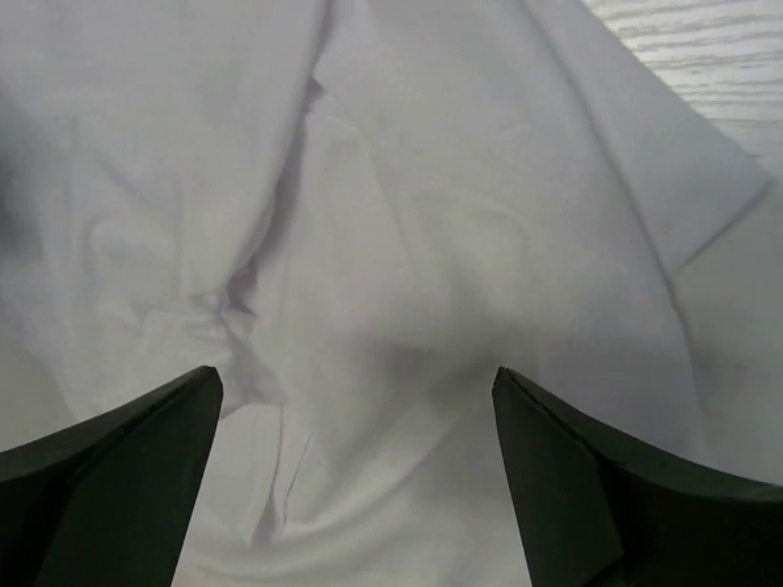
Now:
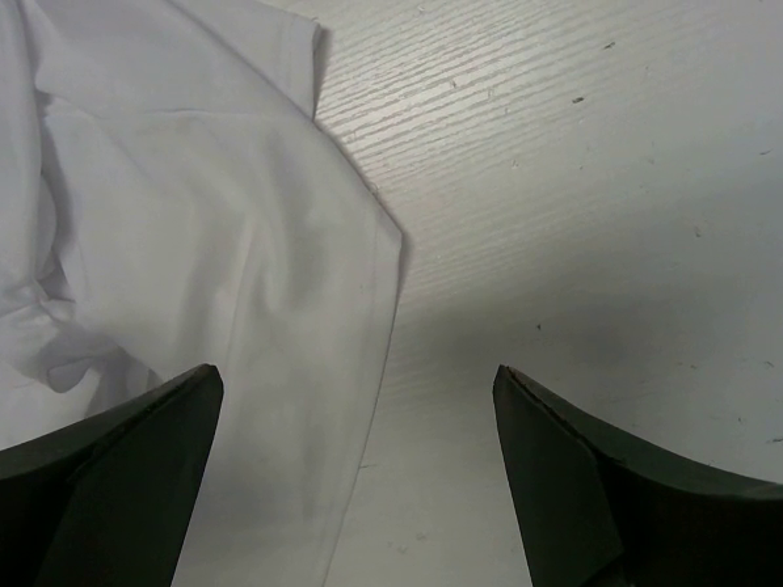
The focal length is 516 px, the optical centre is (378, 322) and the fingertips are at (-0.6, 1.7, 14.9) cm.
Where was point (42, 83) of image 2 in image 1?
[323, 75]
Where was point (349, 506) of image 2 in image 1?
out of view
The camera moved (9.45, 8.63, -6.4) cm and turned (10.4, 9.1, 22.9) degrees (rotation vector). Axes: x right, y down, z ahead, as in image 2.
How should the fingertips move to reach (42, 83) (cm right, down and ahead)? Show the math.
In image 1: (323, 75)
Lens distortion: small
With the camera's turn undone = (323, 75) rotated by (-10.4, -9.1, -22.9) degrees = (173, 227)
Parallax in y = 227 - 83 = 144 px
Pixels from centre = 227 - 322 = -95 px
Depth = (focal length * move down - pixels from centre * move ahead) / parallax = (516 * 8.63 - (-95) * (-6.4)) / 144 = (4453.08 - 608) / 144 = 3845.08 / 144 = 26.7 cm
Right of the camera ≈ -17.7 cm
Down from the camera ≈ -12.6 cm
From the fingertips = (right, down, depth) - fingertips = (-17.7, -12.6, 26.7) - (-0.6, 1.7, 14.9) = (-17.1, -14.3, 11.8) cm
Is that point where the fingertips would close? no
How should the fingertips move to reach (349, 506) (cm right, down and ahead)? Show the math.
In image 1: out of view, so can't triangulate
Estimated depth ≈ 29.4 cm
Right of the camera = (x - centre x) * depth / focal length = (349 - 378) * 29.4 / 516 = -1.7 cm
Down from the camera = (y - centre y) * depth / focal length = (506 - 322) * 29.4 / 516 = 10.5 cm
From the fingertips = (right, down, depth) - fingertips = (-1.7, 10.5, 29.4) - (-0.6, 1.7, 14.9) = (-1.1, 8.8, 14.5) cm
Is that point where the fingertips would close? no
